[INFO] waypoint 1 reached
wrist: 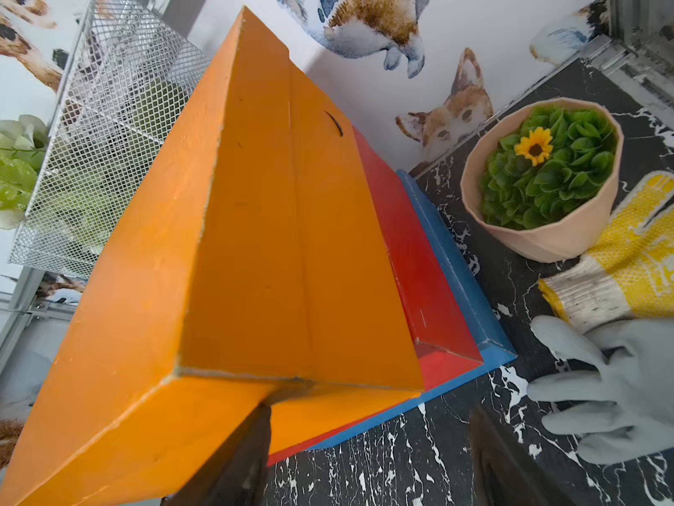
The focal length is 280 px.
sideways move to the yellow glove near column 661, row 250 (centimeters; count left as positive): -27.4
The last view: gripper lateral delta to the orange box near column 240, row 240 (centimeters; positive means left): 4.3
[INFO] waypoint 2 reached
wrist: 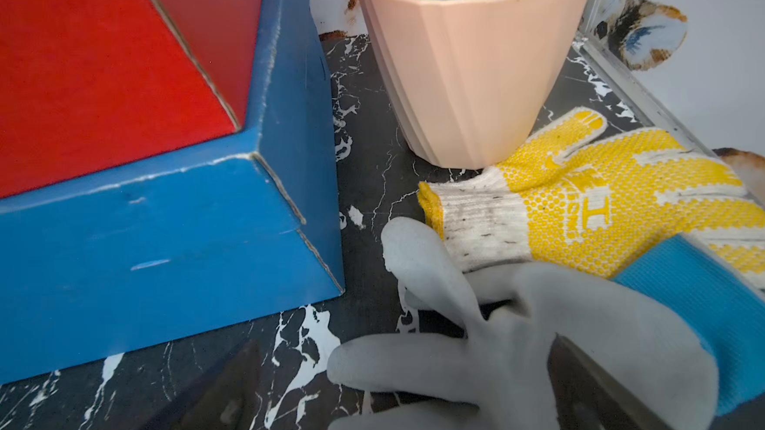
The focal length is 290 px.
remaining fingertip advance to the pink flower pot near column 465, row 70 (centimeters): 9.5
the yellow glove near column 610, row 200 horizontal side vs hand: right
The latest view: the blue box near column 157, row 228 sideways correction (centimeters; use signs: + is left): 8.8
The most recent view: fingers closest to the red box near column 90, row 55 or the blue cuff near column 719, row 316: red box
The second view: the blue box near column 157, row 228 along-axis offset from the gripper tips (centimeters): 2.2
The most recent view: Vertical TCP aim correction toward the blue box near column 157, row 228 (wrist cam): up
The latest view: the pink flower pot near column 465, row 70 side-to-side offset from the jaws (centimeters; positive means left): -2.9
